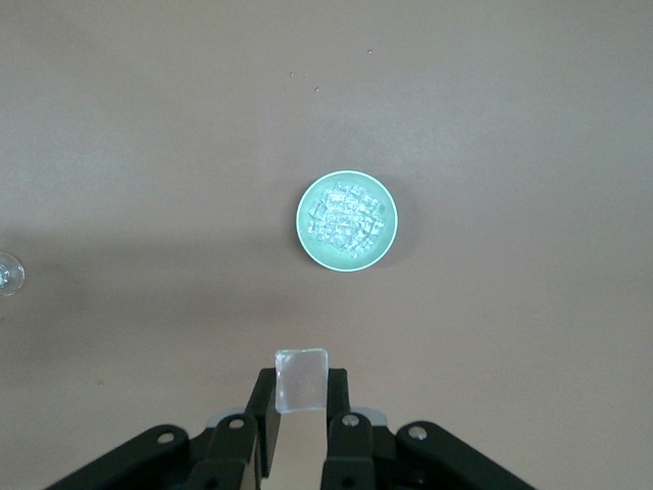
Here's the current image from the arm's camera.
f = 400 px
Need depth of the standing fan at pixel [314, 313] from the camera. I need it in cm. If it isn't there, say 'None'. None
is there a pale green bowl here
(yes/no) Yes
